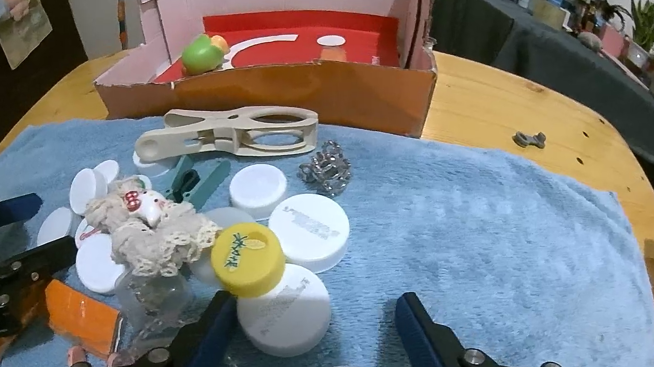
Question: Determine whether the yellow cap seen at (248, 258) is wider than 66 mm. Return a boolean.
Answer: false

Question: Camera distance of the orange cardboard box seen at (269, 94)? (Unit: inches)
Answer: It's 7.0 in away.

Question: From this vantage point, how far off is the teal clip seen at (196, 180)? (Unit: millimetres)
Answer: Maybe 155 mm.

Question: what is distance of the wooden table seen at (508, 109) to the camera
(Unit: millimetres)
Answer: It's roughly 237 mm from the lens.

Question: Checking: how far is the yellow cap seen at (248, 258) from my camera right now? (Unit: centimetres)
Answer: Somewhere near 11.0 cm.

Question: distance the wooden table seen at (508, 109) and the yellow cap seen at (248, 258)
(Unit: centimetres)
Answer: My estimate is 28.7 cm.

